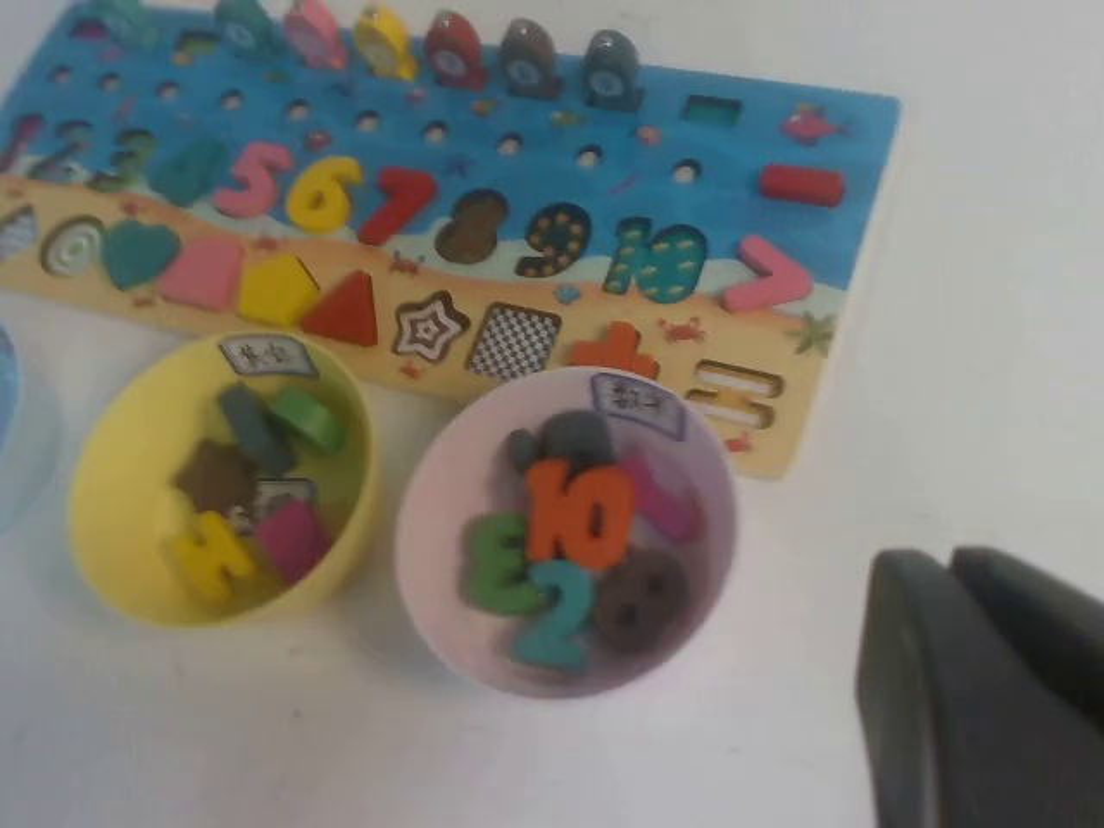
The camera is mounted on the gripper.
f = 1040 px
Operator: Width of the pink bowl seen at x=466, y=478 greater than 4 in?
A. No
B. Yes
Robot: B
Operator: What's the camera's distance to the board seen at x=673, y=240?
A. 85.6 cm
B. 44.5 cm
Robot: B
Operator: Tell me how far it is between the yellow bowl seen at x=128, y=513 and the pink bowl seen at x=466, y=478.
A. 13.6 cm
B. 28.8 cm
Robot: A
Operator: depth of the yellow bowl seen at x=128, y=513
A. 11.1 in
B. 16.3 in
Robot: B
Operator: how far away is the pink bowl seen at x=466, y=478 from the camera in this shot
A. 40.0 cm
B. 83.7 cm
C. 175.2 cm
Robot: A
